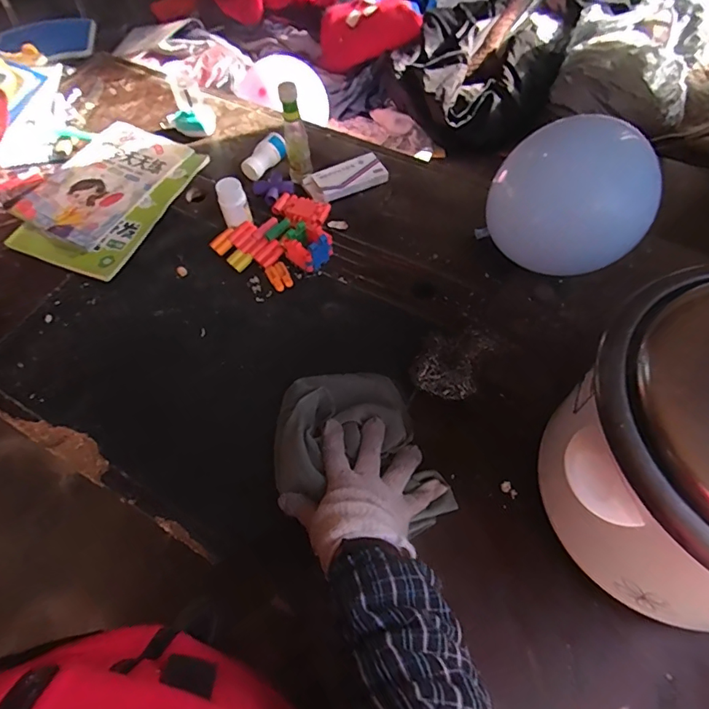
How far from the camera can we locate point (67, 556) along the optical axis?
1.201 m

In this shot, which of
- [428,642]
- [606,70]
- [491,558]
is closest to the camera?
[428,642]

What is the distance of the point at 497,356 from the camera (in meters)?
0.620

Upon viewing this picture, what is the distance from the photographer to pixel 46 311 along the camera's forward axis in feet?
2.199

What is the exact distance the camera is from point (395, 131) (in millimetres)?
1113

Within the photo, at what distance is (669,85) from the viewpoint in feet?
3.145

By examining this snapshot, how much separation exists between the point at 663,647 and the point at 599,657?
2.39 inches

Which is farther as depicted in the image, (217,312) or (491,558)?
(217,312)

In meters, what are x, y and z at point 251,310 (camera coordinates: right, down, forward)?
(-0.146, -0.062, 0.680)

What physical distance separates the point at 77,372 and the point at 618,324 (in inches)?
24.95

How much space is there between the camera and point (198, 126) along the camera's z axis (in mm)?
836

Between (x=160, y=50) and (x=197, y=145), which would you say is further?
(x=160, y=50)

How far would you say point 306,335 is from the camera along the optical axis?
2.170ft

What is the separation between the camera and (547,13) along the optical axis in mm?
1074

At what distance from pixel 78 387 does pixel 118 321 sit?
10.4 centimetres

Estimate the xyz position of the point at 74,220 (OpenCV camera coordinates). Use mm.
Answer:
(-435, -209, 745)

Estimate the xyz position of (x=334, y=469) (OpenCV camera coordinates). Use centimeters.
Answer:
(-2.1, 12.3, 51.0)

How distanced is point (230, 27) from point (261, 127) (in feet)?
1.947

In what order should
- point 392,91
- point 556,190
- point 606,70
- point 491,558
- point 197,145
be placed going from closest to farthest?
1. point 491,558
2. point 556,190
3. point 197,145
4. point 606,70
5. point 392,91

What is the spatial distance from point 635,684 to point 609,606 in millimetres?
65

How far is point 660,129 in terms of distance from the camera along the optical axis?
0.988 meters

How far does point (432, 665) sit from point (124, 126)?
923 mm
